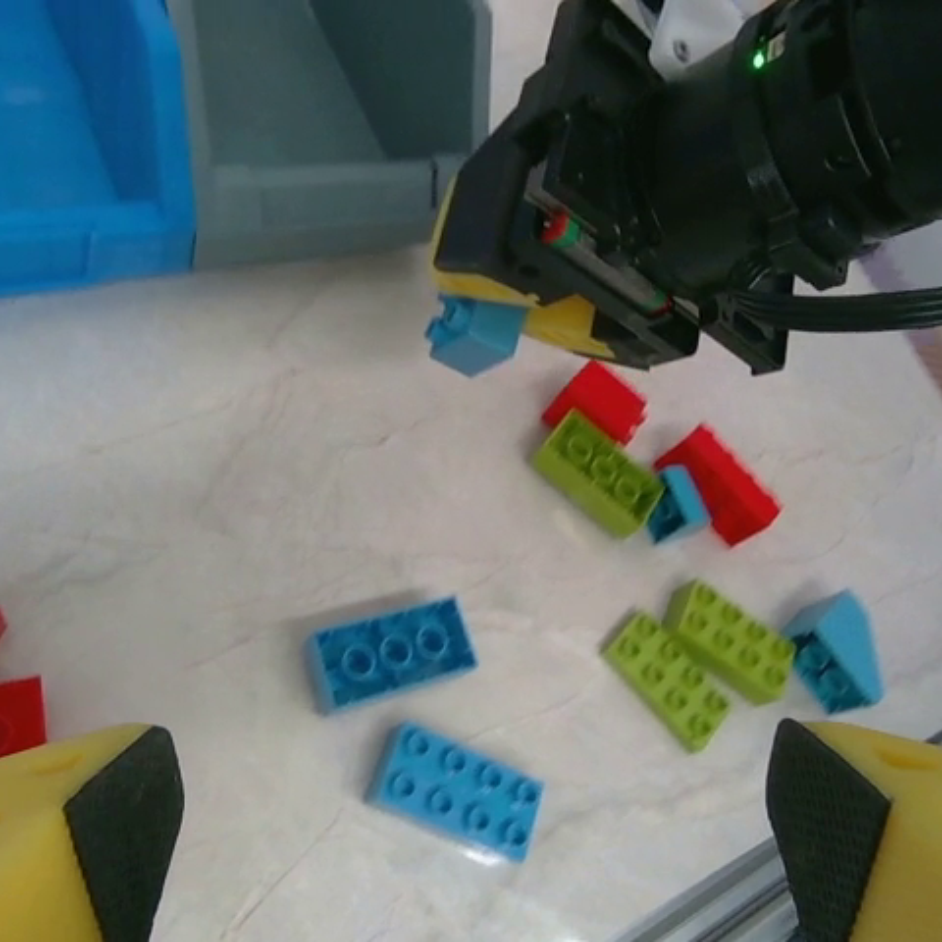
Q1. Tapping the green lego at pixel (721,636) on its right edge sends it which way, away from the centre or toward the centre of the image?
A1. toward the centre

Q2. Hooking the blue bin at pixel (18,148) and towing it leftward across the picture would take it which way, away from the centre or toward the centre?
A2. away from the centre

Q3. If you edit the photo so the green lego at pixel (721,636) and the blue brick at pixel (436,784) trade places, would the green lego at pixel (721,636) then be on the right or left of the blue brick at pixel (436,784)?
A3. left

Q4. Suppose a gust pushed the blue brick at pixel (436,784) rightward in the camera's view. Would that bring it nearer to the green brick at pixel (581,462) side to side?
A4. yes

